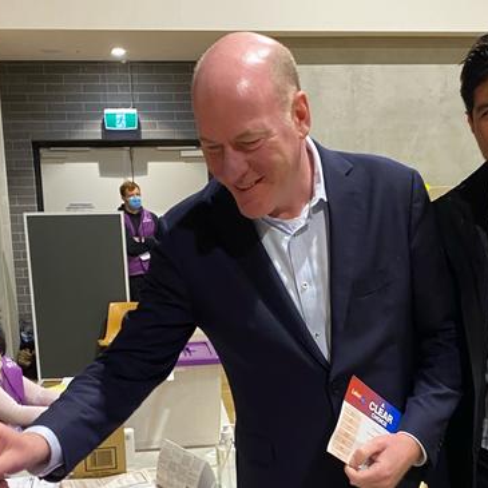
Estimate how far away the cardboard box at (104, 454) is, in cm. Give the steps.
Endpoints: (71, 477), (124, 428)
Actual size ≈ 22.9 cm
Size in pixels = √((124 − 71)² + (477 − 428)²) = 72 px
Focal length ≈ 640 px
Distance from the camera = focal length × actual size ÷ size in pixels = 640 × 22.9 ÷ 72 = 203.6 cm
